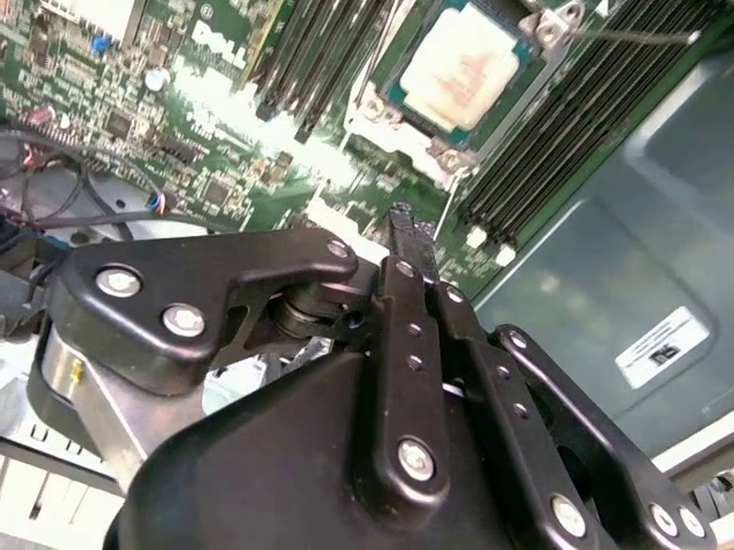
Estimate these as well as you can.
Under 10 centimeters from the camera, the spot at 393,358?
Yep.
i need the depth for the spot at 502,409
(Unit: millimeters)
82 millimeters.
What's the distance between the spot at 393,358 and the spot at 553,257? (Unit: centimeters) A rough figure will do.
18 centimeters.
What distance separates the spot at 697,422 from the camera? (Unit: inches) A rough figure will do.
5 inches.
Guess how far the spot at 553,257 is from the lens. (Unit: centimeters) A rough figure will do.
24 centimeters.
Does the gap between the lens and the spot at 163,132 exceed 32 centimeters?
Nope.
